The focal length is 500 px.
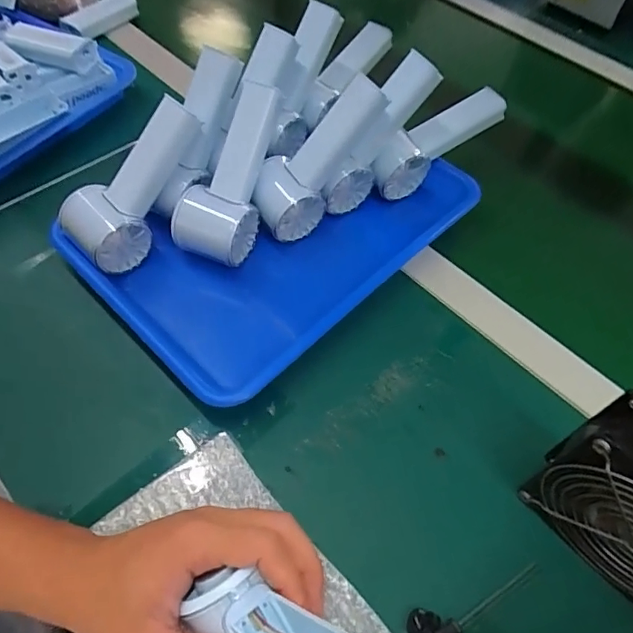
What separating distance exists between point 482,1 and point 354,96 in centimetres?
62.8

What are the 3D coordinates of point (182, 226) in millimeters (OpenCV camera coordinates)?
(-115, -77, 433)

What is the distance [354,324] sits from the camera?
1.339 feet

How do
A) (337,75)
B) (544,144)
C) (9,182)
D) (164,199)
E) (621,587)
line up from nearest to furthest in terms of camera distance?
(621,587) < (164,199) < (9,182) < (337,75) < (544,144)

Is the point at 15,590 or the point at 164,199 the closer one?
the point at 15,590

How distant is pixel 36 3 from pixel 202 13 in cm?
26.2

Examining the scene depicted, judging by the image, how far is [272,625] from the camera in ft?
0.83

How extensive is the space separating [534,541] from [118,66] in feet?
2.05

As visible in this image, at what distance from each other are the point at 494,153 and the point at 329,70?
0.61 metres

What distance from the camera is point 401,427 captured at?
1.241ft

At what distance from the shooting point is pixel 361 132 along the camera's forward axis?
0.43m

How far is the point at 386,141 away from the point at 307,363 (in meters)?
0.22

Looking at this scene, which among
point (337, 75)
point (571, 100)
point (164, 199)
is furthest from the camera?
point (571, 100)

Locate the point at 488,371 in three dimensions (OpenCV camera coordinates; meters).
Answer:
(0.140, 0.045, 0.408)

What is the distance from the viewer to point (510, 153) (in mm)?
1055

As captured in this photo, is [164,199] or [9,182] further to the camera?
[9,182]

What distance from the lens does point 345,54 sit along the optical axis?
552mm

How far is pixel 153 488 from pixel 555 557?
0.27 m

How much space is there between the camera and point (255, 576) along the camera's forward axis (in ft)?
0.85

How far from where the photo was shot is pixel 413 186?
0.50 meters

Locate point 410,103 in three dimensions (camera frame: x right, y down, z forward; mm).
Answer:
(82, -186, 440)

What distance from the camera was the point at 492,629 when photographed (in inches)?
11.99
